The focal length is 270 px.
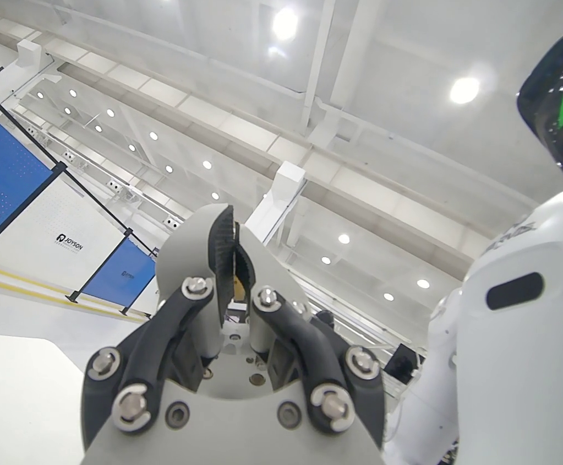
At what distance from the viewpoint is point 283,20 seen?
5.95m

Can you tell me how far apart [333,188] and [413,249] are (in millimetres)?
2929

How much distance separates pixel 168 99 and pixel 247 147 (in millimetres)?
2962

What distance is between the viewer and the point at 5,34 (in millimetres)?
6845

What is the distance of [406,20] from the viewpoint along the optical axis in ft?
16.13

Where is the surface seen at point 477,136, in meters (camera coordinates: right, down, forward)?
(4.207, -2.064, 6.038)

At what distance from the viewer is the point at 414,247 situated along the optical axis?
7932 millimetres

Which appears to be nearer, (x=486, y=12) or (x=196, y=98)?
(x=486, y=12)

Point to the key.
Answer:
[240, 282]

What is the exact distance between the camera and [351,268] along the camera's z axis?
926.0cm

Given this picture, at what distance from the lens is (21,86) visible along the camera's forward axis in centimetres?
710.5

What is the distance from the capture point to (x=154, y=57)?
7.53 m

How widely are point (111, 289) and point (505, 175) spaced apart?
27.364 feet

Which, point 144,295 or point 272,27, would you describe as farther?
point 272,27

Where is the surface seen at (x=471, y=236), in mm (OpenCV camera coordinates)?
(4749, 88, 7127)

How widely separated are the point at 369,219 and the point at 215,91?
610.8 cm

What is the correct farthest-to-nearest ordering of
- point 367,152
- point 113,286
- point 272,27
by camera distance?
1. point 367,152
2. point 272,27
3. point 113,286

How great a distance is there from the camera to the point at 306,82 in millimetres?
7061
